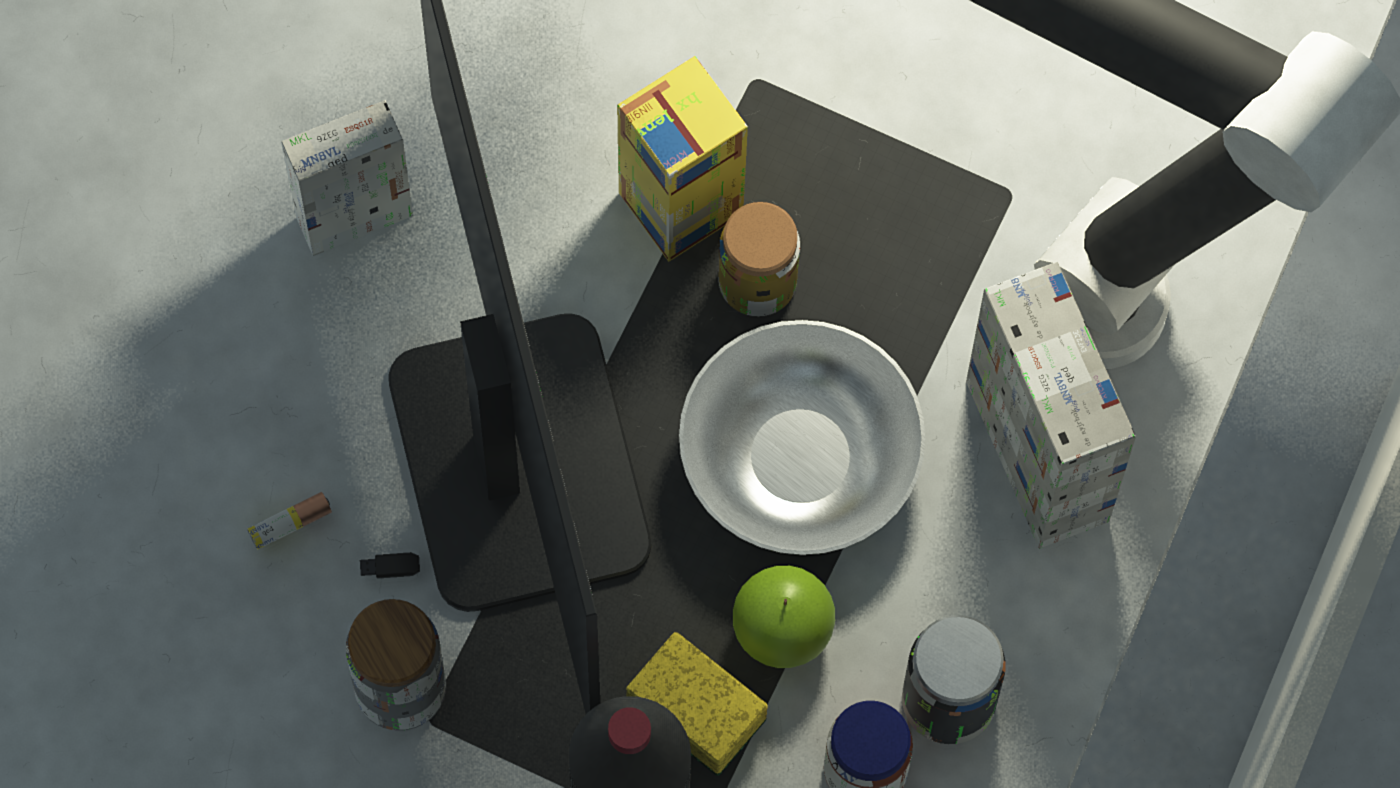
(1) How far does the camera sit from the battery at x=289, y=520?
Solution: roughly 3.72 metres
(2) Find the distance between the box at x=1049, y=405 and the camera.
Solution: roughly 3.55 metres
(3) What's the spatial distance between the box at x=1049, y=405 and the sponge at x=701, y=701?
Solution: roughly 0.36 metres
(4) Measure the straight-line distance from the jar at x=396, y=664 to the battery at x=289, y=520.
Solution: roughly 0.21 metres
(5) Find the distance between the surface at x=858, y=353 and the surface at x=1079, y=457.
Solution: roughly 0.28 metres
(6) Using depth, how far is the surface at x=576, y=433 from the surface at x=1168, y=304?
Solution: roughly 0.48 metres
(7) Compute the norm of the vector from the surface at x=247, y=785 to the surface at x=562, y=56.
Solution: roughly 0.65 metres
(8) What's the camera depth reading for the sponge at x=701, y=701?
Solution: roughly 3.65 metres
